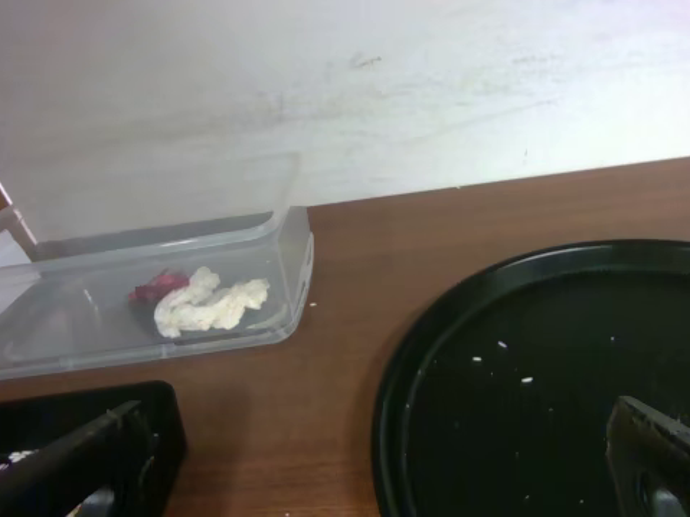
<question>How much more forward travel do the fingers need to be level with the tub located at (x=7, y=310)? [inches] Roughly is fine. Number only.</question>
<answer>10</answer>
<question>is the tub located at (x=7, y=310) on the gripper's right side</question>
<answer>no</answer>
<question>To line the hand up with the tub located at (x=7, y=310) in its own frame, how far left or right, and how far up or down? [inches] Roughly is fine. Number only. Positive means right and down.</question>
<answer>[-12, 5]</answer>
